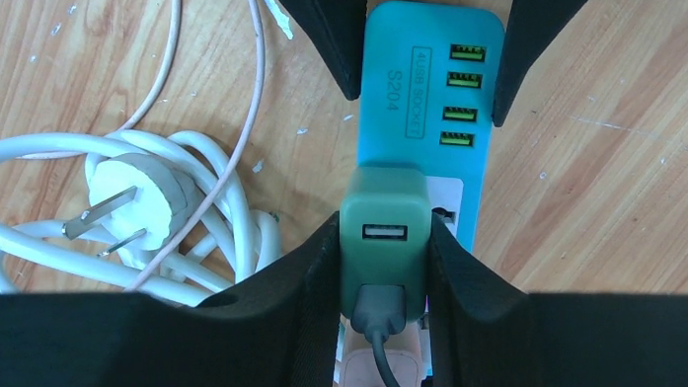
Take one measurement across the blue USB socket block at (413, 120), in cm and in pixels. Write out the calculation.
Actual size ≈ 4.6 cm
Opposite edges: (361, 114), (489, 131)
Size in pixels = √((489 - 361)² + (131 - 114)²) = 129 px
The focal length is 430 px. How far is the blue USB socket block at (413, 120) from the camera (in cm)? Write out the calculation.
Depth = focal length × actual size / size in pixels = 430 × 4.6 / 129 = 15.3 cm
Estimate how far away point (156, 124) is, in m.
0.182
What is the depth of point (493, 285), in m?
0.083
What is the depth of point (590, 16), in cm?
17.4
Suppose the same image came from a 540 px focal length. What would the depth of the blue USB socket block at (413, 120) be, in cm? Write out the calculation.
Depth = focal length × actual size / size in pixels = 540 × 4.6 / 129 = 19.3 cm
